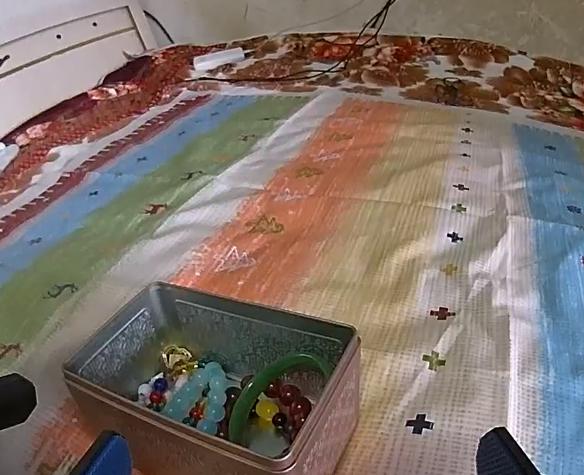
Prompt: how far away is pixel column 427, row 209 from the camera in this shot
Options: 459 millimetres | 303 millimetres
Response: 459 millimetres

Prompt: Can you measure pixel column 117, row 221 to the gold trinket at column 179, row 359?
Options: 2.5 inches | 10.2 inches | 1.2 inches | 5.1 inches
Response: 10.2 inches

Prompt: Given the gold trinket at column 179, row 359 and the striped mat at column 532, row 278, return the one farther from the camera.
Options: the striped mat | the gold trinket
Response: the striped mat

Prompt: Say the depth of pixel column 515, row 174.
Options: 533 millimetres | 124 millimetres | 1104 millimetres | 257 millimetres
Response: 533 millimetres

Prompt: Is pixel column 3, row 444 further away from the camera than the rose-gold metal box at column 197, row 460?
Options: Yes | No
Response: Yes

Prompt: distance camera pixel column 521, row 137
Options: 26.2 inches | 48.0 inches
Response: 26.2 inches

